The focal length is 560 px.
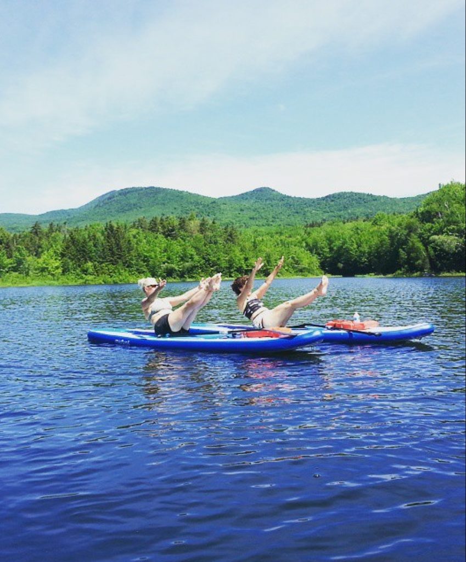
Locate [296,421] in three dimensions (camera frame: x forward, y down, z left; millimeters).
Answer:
(8891, 2244, -1006)

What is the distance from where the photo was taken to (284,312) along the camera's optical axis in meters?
16.2

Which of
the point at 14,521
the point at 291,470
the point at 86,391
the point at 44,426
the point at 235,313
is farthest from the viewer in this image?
the point at 235,313

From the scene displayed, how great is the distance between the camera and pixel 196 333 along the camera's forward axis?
728 inches

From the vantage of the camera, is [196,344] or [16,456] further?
[196,344]

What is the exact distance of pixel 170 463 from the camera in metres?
7.20

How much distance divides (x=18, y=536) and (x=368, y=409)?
6023 millimetres

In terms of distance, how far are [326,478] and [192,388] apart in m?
5.49

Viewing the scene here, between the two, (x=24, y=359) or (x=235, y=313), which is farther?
(x=235, y=313)

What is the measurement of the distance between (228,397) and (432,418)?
3.80 m

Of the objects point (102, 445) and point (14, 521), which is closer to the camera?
point (14, 521)

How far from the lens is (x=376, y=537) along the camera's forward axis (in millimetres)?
5129

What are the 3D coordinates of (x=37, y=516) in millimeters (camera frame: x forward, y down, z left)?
(5812, 2451, 2042)

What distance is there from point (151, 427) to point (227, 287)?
216 feet

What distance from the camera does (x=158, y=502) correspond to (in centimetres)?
604

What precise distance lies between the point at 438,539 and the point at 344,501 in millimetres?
1108

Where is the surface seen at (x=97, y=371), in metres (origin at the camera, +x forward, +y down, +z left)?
(14.05, 2.29, 3.40)

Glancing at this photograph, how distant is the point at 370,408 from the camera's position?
954cm

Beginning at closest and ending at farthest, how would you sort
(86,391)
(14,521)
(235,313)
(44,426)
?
(14,521) → (44,426) → (86,391) → (235,313)

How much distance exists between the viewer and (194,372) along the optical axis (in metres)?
13.7

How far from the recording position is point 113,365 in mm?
15062

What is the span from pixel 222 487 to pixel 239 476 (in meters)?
0.35

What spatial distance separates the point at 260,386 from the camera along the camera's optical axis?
11828 mm
